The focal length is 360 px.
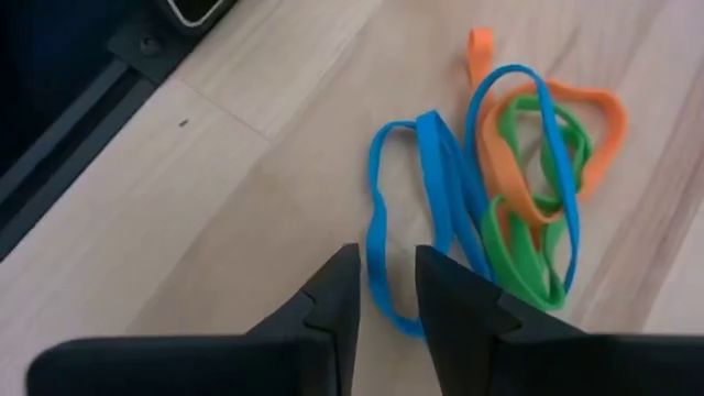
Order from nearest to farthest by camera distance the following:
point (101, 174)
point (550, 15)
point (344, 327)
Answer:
1. point (344, 327)
2. point (101, 174)
3. point (550, 15)

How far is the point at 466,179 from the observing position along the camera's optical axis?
119 millimetres

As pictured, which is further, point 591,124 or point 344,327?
point 591,124

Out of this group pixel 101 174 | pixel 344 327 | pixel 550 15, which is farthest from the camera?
pixel 550 15

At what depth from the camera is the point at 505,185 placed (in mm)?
112

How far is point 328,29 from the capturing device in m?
0.132

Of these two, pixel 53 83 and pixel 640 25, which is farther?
pixel 640 25

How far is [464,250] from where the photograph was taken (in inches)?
4.65

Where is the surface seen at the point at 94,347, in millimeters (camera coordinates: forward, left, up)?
(34, 25, -14)

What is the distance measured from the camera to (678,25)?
0.144 metres

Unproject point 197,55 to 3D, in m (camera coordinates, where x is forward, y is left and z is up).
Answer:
(0.126, 0.056, 0.051)

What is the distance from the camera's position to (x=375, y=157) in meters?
0.122

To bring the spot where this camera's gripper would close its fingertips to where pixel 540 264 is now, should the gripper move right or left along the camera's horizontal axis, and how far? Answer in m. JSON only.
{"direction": "right", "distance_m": 0.048}

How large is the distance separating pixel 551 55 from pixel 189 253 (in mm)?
150

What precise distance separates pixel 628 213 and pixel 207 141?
15.1 centimetres

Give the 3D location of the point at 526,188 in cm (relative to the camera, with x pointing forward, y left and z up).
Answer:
(11.1, -5.3, 0.4)

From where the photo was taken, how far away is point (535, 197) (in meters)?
0.118

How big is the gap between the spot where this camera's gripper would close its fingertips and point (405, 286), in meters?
0.013

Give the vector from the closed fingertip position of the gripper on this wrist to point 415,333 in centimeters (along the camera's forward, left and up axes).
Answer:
(0.3, -0.9, -2.4)

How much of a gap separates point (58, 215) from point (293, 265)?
7.6 centimetres

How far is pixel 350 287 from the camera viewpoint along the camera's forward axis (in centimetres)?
8.7

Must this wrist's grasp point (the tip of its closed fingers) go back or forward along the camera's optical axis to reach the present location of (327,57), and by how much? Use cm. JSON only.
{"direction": "forward", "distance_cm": 2.0}

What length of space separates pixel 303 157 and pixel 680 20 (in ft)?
0.536

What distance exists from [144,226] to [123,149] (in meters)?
0.027

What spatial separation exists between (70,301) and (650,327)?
188 mm

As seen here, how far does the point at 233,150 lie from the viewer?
120 mm
